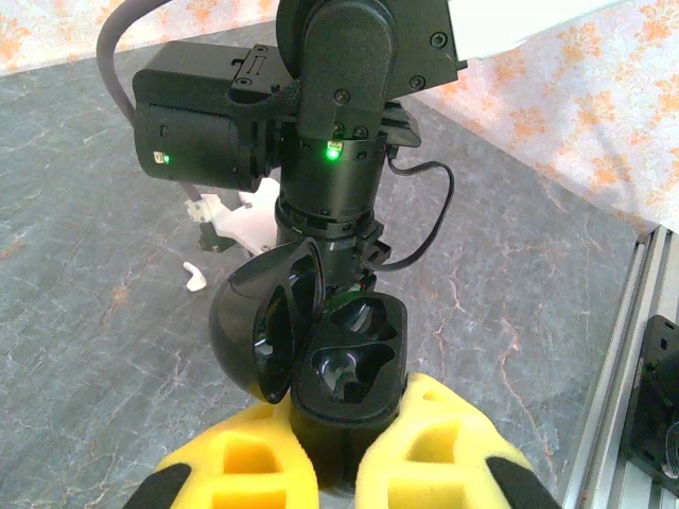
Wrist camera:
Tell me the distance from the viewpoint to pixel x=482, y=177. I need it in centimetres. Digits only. 58.3
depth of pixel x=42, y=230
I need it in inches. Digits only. 14.2
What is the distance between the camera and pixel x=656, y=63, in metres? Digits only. 0.531
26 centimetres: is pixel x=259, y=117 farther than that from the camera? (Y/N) N
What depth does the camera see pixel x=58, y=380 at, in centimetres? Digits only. 28.6
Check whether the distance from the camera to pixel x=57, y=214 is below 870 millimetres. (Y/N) Y
